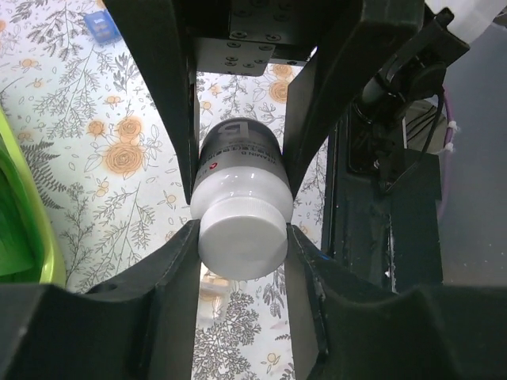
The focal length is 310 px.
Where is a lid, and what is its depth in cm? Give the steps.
Pixel: (243, 229)
Opposite edges: (200, 238), (286, 238)
Size in pixels = 286 − 200 = 86 px
True size ≈ 3.6 cm
Depth = focal length × true size ÷ size in pixels = 310 × 3.6 ÷ 86 = 13.0 cm
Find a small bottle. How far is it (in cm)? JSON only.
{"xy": [242, 197], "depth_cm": 13.0}
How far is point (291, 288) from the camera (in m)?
0.126
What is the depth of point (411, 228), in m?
0.344
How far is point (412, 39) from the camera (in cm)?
27.1
